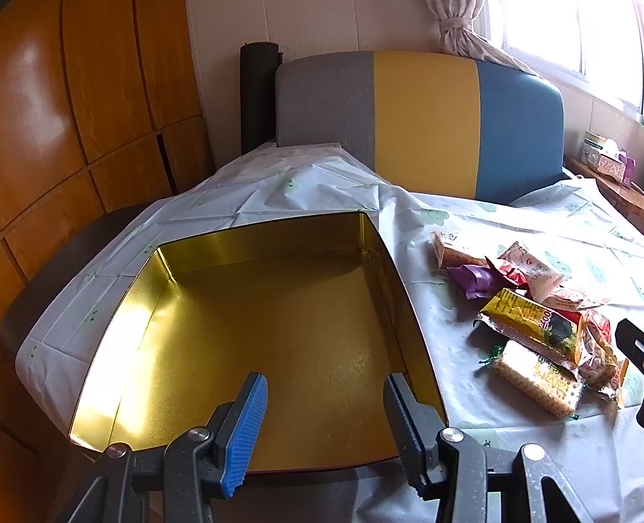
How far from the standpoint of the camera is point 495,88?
2.431ft

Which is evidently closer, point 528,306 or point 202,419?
point 202,419

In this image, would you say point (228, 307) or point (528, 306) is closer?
point (528, 306)

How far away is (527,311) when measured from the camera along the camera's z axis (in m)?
0.213

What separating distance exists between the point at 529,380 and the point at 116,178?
1179mm

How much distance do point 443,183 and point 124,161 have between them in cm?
115.6

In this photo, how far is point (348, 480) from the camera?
147mm

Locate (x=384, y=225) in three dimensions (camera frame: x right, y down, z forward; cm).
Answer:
(8.8, -5.2, 39.8)

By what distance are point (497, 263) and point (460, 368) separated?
136 mm

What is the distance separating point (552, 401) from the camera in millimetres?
153

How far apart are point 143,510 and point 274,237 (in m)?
0.316

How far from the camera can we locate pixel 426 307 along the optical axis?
269mm

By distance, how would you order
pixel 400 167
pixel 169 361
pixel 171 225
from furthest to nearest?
pixel 400 167 > pixel 171 225 > pixel 169 361

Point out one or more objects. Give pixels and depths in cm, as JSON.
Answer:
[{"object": "tin", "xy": [256, 331], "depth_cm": 26.5}]

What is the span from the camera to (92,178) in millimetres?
708

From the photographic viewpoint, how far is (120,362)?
0.225 metres

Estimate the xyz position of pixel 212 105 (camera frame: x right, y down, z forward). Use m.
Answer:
(-0.556, -0.820, 1.259)

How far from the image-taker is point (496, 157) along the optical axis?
2.745 feet
